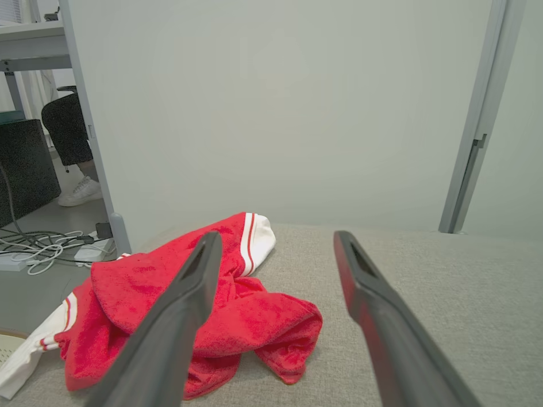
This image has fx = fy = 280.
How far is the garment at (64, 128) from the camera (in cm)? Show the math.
Actual size ≈ 30.5 cm
Edges: (57, 99), (73, 163)
Size in the image = √((73 − 57)² + (163 − 99)²) = 66 px
Distance = focal length × actual size ÷ size in the image = 280 × 30.5 ÷ 66 = 129.4 cm
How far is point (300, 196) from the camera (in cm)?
78.0
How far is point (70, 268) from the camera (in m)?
1.057
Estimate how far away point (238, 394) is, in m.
0.221
